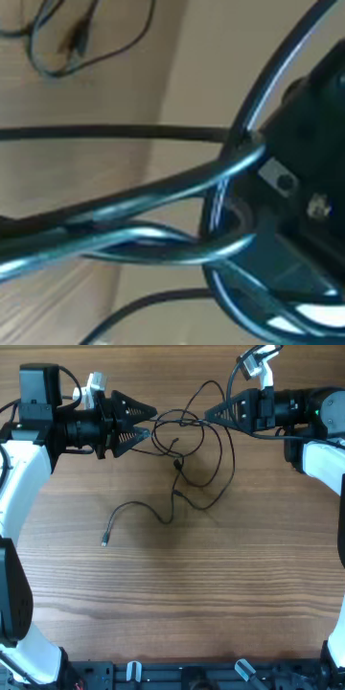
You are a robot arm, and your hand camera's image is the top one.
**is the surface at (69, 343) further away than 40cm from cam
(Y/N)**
Y

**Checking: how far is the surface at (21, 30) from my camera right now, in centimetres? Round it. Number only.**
51

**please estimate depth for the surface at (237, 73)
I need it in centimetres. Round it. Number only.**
93

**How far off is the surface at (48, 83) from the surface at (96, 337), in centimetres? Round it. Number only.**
50

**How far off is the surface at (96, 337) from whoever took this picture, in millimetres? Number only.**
990

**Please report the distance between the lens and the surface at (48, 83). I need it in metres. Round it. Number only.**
0.58

